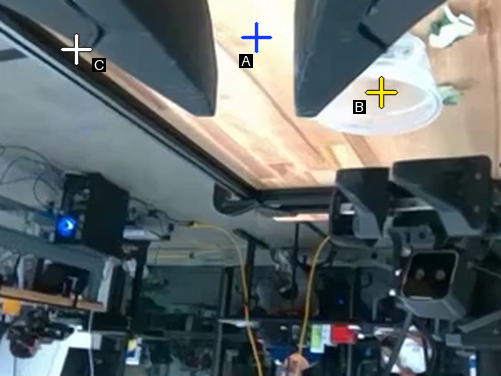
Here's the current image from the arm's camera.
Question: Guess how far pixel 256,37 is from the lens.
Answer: 0.44 metres.

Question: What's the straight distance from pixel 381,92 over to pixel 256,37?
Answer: 0.12 metres.

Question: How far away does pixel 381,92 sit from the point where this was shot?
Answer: 0.47 metres.

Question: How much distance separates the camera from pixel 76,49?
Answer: 0.49 metres.

